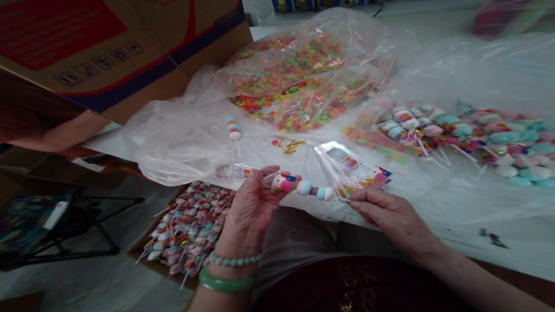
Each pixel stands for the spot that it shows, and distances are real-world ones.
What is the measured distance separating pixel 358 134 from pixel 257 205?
287mm

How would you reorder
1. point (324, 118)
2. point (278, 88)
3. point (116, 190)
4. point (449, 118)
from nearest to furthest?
1. point (449, 118)
2. point (324, 118)
3. point (278, 88)
4. point (116, 190)

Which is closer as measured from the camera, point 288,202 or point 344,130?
point 288,202

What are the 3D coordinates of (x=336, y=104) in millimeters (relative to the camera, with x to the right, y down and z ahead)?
(159, -185, 442)

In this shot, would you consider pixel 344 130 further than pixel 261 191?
Yes

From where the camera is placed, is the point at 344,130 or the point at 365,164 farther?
the point at 344,130

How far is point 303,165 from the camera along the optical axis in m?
0.355

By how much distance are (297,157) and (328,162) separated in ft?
0.225

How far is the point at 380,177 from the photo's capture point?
1.044 ft

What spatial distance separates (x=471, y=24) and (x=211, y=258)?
1020 mm

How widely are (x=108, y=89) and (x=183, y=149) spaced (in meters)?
0.275

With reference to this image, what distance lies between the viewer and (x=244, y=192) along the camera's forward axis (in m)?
0.268

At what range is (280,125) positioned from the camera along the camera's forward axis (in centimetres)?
44.1

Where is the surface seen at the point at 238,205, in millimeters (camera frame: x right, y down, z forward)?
(-55, 93, 261)

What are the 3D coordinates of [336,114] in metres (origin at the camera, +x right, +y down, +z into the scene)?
(0.157, -0.147, 0.439)

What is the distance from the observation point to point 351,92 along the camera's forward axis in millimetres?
431

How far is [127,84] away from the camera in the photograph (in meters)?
0.453

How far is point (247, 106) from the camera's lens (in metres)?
0.512

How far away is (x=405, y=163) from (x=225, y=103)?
0.499m

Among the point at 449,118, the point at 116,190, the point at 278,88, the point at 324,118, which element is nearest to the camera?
the point at 449,118

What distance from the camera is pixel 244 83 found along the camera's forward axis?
0.536m

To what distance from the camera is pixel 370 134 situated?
369mm

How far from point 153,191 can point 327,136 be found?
1.360 m
